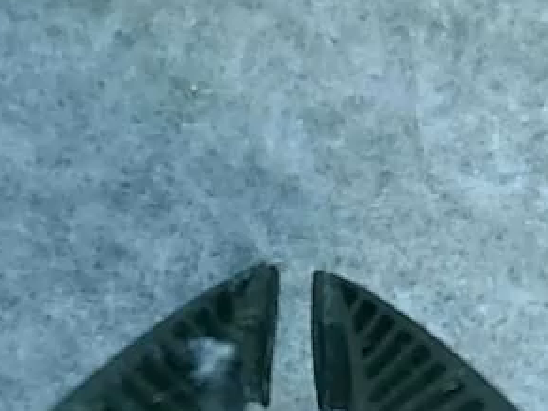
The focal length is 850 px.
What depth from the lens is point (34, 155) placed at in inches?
5.29

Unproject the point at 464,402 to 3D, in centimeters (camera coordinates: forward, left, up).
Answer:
(9.7, -2.2, -2.2)

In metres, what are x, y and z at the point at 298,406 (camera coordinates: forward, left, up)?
(0.132, -0.004, -0.030)

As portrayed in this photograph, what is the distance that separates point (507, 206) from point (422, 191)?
0.014m

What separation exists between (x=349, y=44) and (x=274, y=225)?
0.103 ft

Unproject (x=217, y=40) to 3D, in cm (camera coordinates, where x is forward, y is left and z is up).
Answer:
(13.5, 0.9, 2.6)

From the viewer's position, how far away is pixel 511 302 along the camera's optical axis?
135mm

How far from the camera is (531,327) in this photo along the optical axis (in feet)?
0.445

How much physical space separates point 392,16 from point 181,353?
6.4 centimetres

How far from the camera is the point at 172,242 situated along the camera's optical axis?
134 mm

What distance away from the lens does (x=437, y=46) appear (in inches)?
5.33

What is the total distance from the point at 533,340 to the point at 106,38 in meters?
0.083

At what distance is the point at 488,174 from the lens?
0.135 m

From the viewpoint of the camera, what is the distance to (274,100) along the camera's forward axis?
0.135 m

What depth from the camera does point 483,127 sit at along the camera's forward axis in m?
0.135

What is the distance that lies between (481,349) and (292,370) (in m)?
0.030

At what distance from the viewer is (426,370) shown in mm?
103

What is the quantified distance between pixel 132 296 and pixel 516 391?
0.062 m
